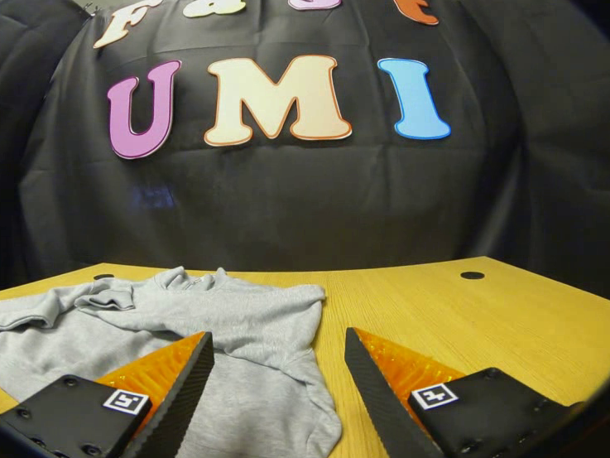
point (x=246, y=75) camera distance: 23 inches
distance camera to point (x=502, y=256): 26 inches
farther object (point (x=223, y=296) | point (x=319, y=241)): Point (x=319, y=241)
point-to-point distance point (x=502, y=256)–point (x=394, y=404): 33 inches
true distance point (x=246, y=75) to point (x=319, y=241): 21 inches
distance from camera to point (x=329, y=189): 25 inches
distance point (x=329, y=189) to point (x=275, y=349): 18 inches
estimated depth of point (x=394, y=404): 3 inches
